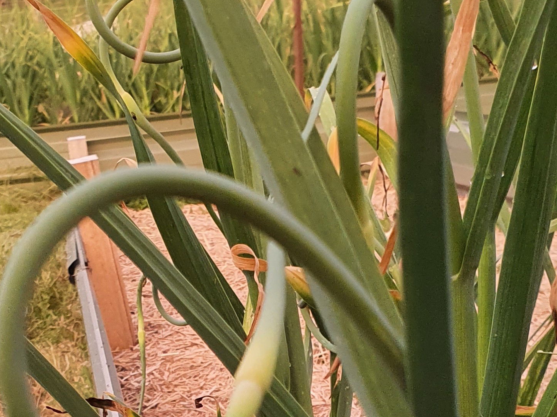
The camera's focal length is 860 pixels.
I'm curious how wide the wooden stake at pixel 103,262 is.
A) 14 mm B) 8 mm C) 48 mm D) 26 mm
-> C
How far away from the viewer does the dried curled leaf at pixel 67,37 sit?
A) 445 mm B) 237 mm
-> A
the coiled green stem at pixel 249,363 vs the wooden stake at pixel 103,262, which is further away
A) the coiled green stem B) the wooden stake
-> B
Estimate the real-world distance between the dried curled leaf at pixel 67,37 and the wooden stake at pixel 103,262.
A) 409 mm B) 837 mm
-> B
